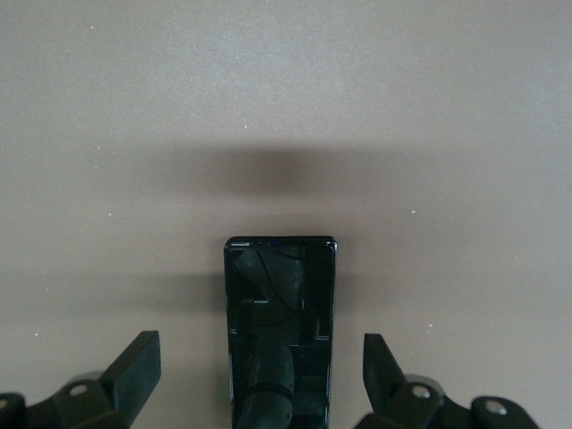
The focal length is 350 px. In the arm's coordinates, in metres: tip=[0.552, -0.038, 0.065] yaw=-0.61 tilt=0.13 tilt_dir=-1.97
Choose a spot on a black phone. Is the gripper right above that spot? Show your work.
Black phone: pixel (279, 277)
Going straight down, the gripper lands at: (267, 286)
Offset right in the image ≈ 0.008 m
Offset up in the image ≈ 0.007 m
Image right, in the arm's axes = (cos(yaw), sin(yaw)) = (cos(-0.61), sin(-0.61)) = (0.820, -0.573)
Image up, in the arm's axes = (-sin(yaw), cos(yaw)) = (0.573, 0.820)
Move = offset right * image right + offset up * image up = 0.008 * (0.820, -0.573) + 0.007 * (0.573, 0.820) = (0.011, 0.001) m
New position = tip + move = (0.552, -0.038) + (0.011, 0.001) = (0.563, -0.037) m
Distance to move = sqrt(0.011^2 + 0.001^2) = 0.011 m
Lined up (within 0.02 m)? 0.011 < 0.02, so yes
